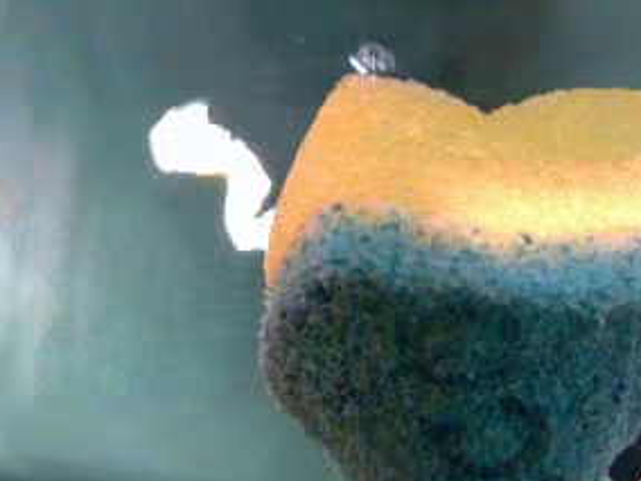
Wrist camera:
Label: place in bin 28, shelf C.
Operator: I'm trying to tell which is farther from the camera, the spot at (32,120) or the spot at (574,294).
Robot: spot at (32,120)
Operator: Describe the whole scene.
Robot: A large sponge with an orange-yellow layer and a dark teal, rough-looking layer fills the right side of the view. To its left is a bright white, irregular patch, and a small shiny spot sits by its top edge. The background is a smooth, blurry grey-green surface.
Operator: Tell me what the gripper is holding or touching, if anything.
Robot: Can't tell; the gripper isn't clearly visible
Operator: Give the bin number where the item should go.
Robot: Bin 28
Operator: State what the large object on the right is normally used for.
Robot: Scrubbing and cleaning
